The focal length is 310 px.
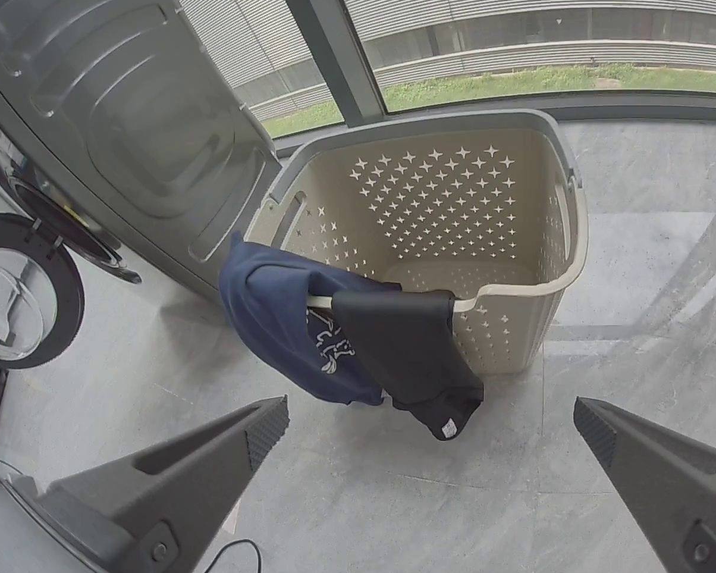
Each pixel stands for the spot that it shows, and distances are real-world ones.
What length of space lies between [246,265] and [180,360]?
739 millimetres

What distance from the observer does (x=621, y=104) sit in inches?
23.32

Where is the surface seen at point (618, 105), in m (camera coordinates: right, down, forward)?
(0.748, -0.521, 0.595)

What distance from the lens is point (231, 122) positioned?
0.606 metres

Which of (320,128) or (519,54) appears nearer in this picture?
(519,54)

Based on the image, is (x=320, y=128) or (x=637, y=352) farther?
(x=320, y=128)

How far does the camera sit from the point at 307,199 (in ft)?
1.563

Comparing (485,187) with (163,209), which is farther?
(163,209)

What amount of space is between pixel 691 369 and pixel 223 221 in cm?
94.3

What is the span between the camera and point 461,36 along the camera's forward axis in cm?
66.8

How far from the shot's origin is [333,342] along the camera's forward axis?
0.382 meters

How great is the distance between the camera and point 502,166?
37.7cm

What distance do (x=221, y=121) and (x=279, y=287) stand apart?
49.0 cm

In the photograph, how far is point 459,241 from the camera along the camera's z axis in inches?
22.87

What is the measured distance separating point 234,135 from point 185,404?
0.697 m

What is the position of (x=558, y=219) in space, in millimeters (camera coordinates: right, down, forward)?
(229, -74, 299)

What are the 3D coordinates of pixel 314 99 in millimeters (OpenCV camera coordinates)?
(-183, -667, 1007)

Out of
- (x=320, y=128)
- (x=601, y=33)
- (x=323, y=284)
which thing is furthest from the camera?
(x=320, y=128)

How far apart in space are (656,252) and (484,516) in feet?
1.979

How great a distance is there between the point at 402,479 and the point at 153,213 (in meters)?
0.624

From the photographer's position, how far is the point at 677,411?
1.067 ft

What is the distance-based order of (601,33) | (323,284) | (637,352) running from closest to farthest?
(323,284)
(637,352)
(601,33)

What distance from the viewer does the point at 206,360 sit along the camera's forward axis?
2.753 feet
